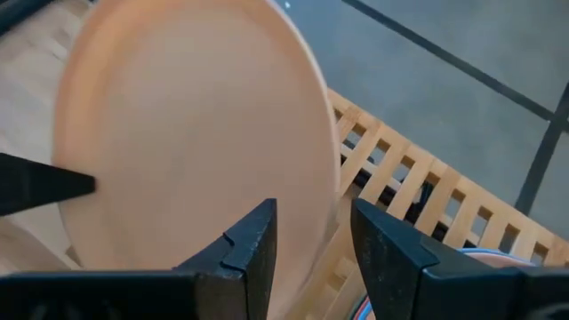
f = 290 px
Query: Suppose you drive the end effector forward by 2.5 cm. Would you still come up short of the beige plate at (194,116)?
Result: Yes.
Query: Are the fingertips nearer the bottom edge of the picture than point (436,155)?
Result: Yes.
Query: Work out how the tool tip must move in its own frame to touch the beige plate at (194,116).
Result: 2.5 in to the left; 0.9 in up; 2.3 in forward.
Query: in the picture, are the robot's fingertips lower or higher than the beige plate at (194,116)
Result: Lower.
